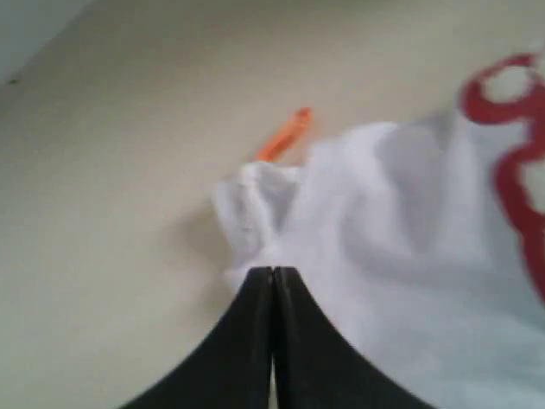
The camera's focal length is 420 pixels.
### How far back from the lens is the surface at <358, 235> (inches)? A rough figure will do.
10 inches

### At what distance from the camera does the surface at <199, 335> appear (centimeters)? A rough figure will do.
30 centimeters

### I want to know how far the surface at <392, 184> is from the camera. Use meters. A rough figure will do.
0.26 meters

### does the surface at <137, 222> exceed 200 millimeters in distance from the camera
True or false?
true

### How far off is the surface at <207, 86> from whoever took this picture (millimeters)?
344 millimeters

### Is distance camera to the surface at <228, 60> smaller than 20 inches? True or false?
true

